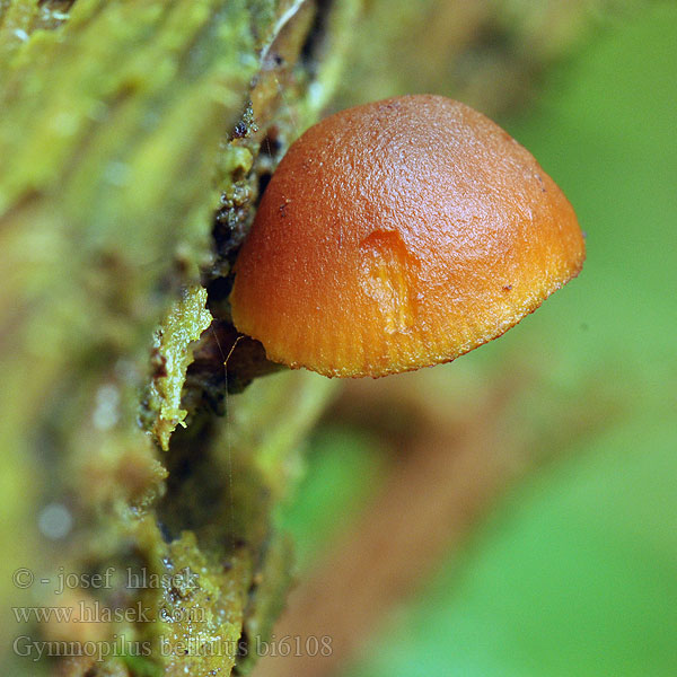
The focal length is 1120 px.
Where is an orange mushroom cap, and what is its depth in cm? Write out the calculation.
Location: (401, 240)
Edge pixels: (231, 295), (556, 190)
Size in the image = √((556 − 231)² + (295 − 190)²) = 342 px
Real size ≈ 1.5 cm
Depth = focal length × real size ÷ size in the image = 1120 × 1.5 ÷ 342 = 4.9 cm
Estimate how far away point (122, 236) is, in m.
0.039
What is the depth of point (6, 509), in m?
0.037
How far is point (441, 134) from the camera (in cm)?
5.1
